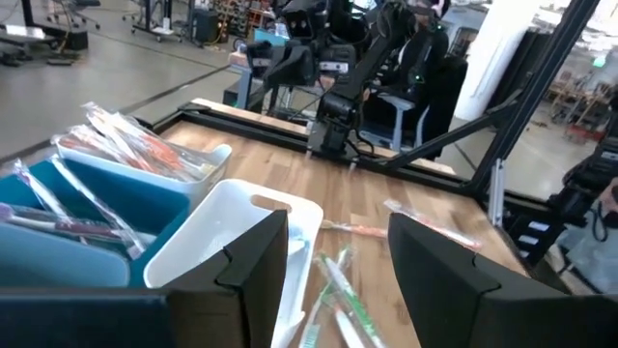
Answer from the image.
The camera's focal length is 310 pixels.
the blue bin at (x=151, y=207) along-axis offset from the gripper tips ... 25.4 centimetres
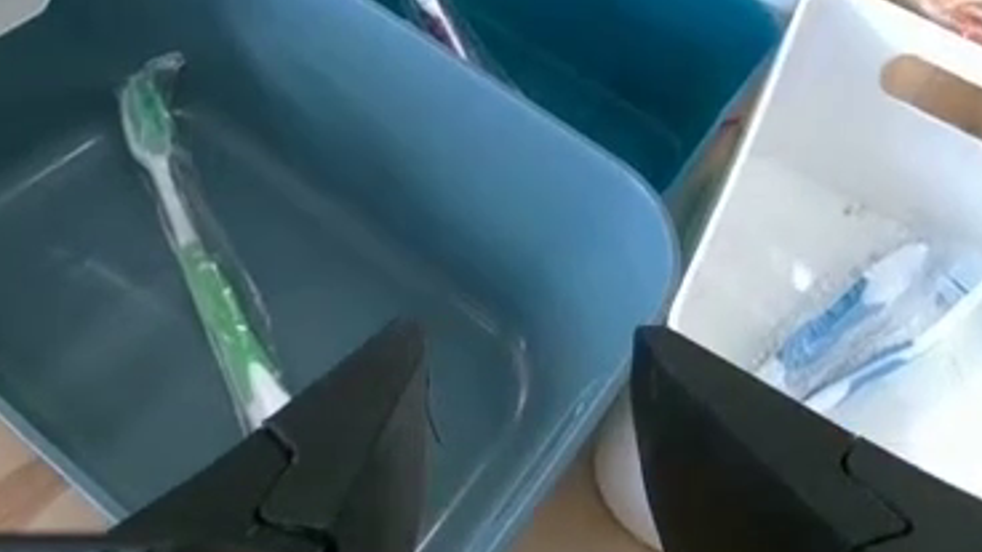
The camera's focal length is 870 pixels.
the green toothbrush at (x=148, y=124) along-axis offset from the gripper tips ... 18.2 centimetres
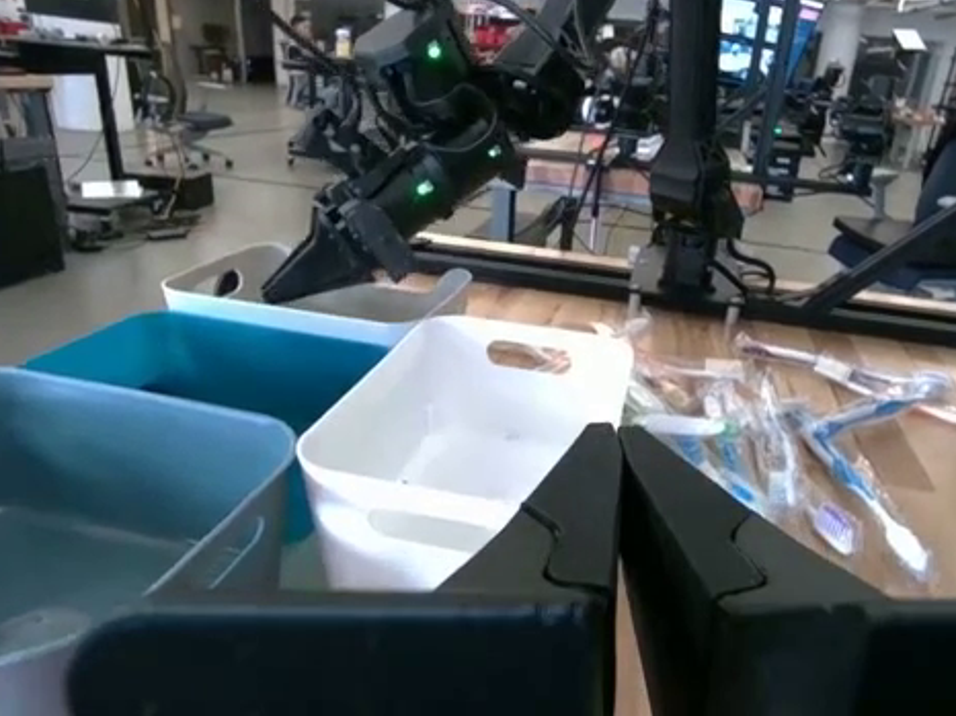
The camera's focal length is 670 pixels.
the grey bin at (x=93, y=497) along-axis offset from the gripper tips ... 19.8 centimetres
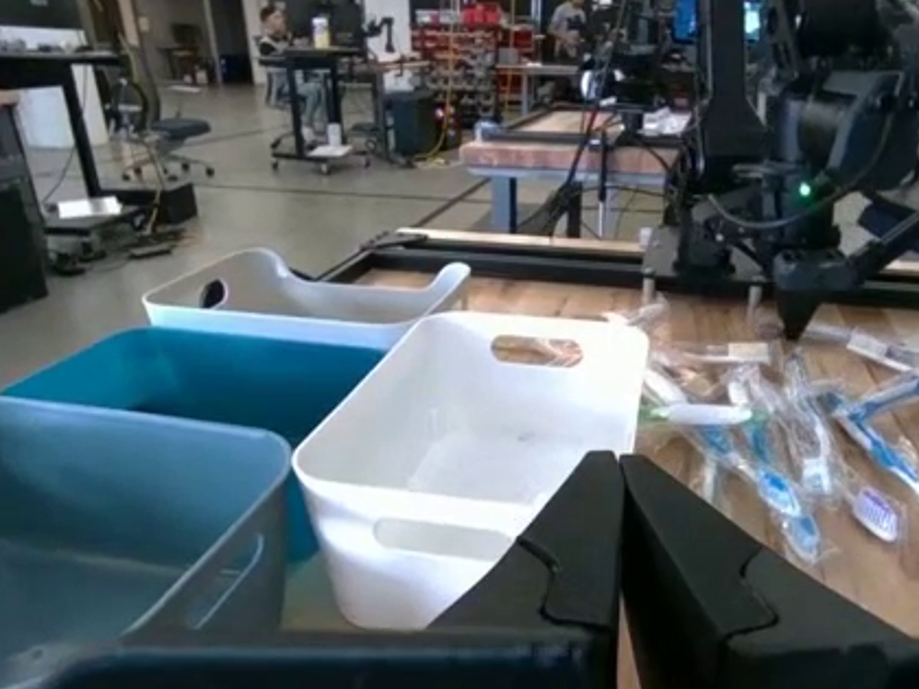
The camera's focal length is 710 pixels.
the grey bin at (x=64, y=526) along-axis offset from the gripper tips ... 20.5 centimetres
